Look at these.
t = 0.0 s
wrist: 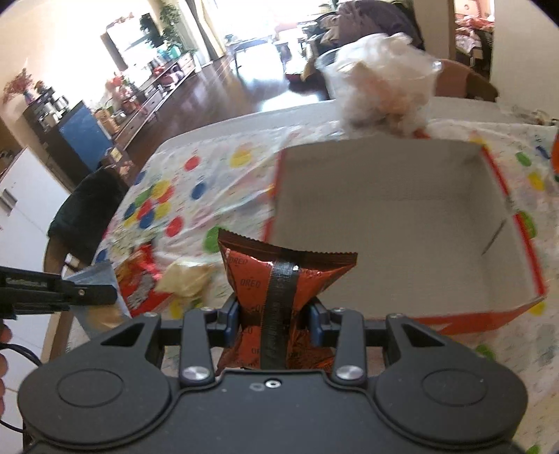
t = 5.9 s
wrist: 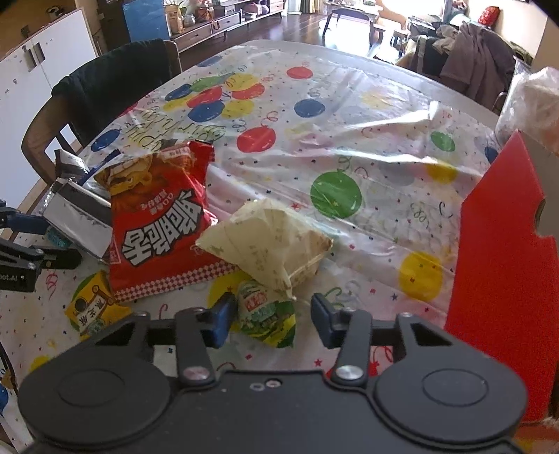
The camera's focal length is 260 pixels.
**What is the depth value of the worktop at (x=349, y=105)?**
roughly 11.7 inches

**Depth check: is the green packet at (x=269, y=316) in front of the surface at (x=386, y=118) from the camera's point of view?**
yep

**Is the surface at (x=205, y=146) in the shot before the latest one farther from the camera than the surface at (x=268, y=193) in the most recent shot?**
yep

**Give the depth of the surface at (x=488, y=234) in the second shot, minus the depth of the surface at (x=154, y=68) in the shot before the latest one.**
-107.7 inches

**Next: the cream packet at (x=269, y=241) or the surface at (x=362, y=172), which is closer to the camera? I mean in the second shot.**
the cream packet at (x=269, y=241)

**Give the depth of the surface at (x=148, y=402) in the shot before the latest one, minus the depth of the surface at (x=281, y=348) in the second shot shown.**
-4.5 inches

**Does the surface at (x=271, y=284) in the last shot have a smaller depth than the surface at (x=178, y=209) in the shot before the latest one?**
yep

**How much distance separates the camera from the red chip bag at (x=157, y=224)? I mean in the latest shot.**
roughly 6.5 inches

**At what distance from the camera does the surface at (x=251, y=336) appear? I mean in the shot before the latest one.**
roughly 4.6 inches

